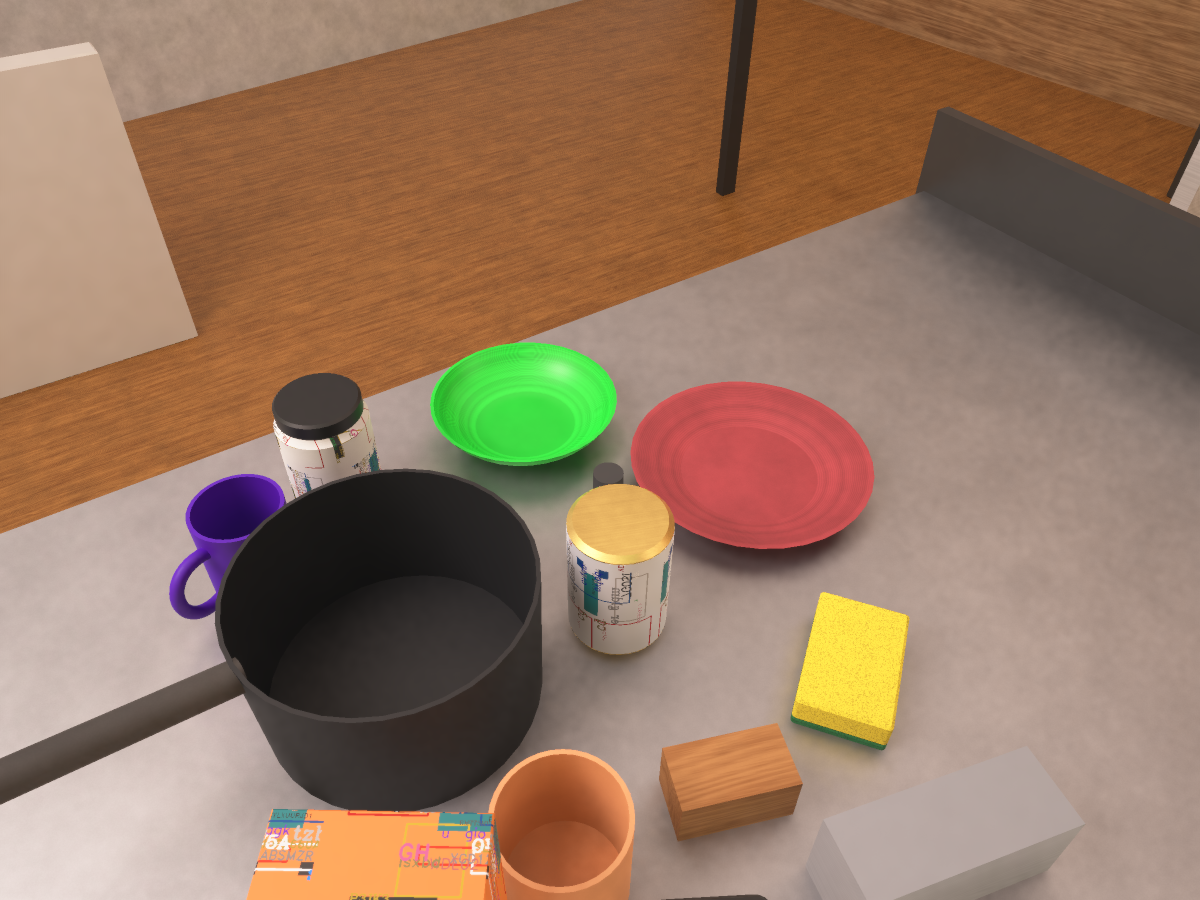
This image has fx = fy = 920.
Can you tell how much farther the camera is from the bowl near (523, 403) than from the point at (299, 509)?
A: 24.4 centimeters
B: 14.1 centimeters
A
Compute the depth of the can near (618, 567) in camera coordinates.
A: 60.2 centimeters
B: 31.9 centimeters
A
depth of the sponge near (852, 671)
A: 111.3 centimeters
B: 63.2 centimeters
B
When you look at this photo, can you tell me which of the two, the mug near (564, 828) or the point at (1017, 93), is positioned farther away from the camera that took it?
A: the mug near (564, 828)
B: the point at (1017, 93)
B
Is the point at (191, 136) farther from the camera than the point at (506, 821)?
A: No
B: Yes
B
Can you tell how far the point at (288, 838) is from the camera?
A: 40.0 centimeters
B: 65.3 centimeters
A
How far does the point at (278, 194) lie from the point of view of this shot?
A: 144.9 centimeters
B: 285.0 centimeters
B
